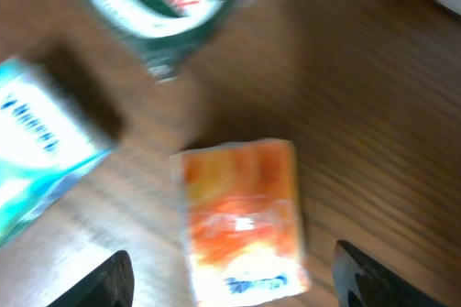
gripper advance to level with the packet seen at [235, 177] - 43 mm
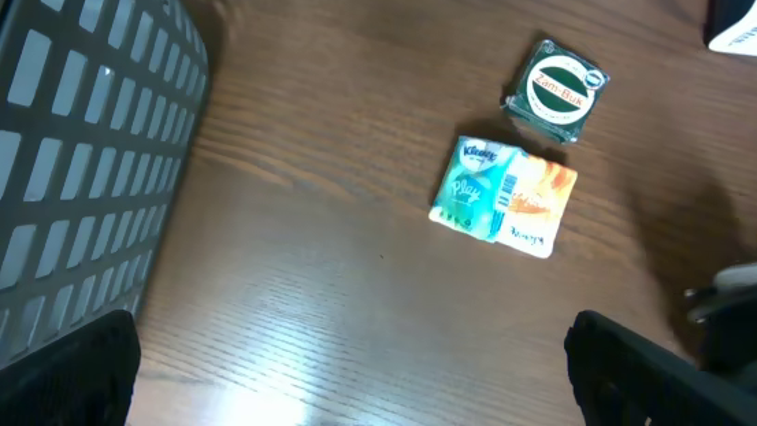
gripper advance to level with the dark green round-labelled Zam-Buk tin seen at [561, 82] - 287 mm
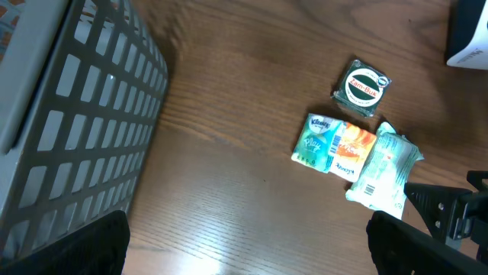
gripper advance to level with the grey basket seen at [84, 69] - 101 mm
